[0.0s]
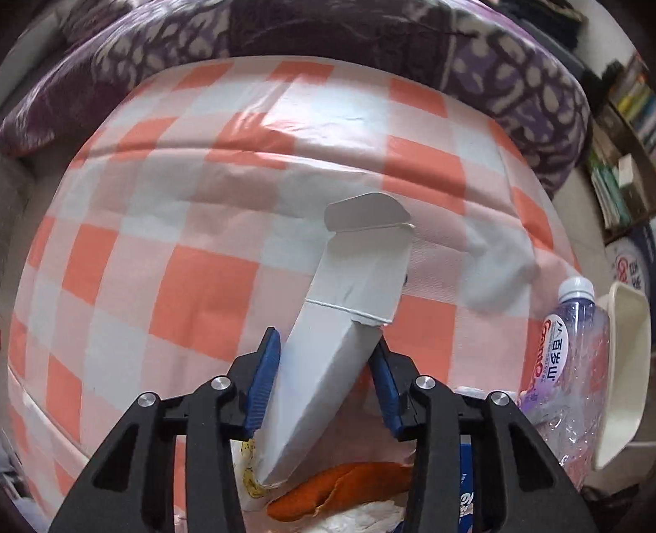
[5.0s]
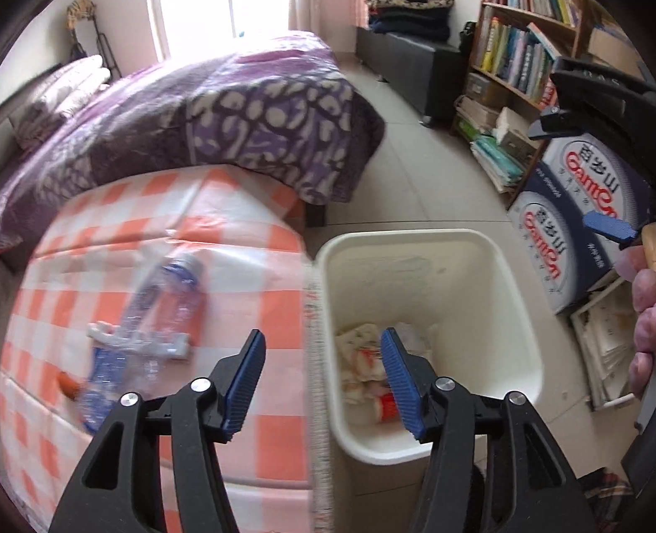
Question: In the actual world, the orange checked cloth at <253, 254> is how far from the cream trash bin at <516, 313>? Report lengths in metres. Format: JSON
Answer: {"answer_m": 0.299}

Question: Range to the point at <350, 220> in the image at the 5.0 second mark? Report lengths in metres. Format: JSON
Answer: {"answer_m": 0.638}

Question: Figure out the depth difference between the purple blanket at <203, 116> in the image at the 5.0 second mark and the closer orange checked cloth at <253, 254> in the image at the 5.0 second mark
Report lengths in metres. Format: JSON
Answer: {"answer_m": 0.075}

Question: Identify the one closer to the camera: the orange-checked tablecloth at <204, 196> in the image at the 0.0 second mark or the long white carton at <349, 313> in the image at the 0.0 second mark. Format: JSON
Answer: {"answer": "long white carton"}

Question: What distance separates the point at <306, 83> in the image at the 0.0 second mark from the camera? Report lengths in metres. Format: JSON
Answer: {"answer_m": 0.184}

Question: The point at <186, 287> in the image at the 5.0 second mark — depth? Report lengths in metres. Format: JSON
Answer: {"answer_m": 0.232}

